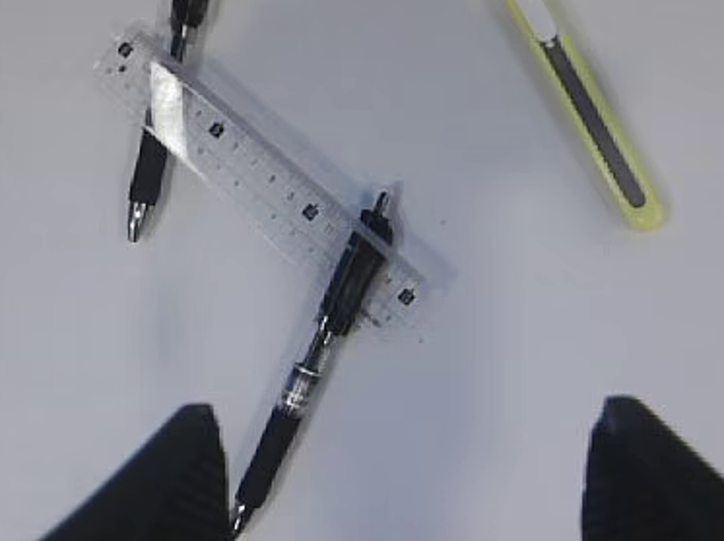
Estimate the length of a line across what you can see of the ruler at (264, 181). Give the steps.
Physical size ≈ 16.1 cm
Endpoints: (112, 47), (415, 314)
Apparent size = √((415 − 112)² + (314 − 47)²) = 404 px
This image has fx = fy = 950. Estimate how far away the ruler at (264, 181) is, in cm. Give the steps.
Distance = focal length × physical size / apparent size = 950 × 16.1 / 404 = 37.9 cm
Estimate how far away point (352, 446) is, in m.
0.373
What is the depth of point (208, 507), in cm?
10.8
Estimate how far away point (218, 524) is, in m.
0.112
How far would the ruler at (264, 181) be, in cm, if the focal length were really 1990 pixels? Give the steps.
Distance = focal length × physical size / apparent size = 1990 × 16.1 / 404 = 79.3 cm
